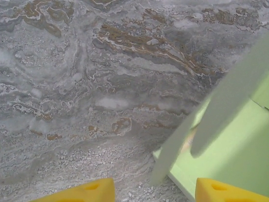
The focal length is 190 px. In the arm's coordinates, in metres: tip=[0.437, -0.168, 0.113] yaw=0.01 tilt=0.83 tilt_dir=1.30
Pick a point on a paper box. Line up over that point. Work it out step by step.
Paper box: at (247, 156)
Where the gripper would land: (124, 187)
Gap right in the image ≈ 0.136 m
Gap up in the image ≈ 0.034 m
Image right, in the arm's axes = (cos(yaw), sin(yaw)) = (cos(0.01), sin(0.01)) = (1.000, 0.010)
Image up, in the arm's axes = (-sin(yaw), cos(yaw)) = (-0.010, 1.000)
Move = gap right · image right + gap up · image up = 0.136 · (1.000, 0.010) + 0.034 · (-0.010, 1.000) = (0.136, 0.035) m
Target = tip + move = (0.437, -0.168) + (0.136, 0.035) = (0.573, -0.133) m
Length of the move = √(0.136² + 0.035²) = 0.140 m
Lined up before the move (within 0.02 m)? 0.140 ≥ 0.02, so no
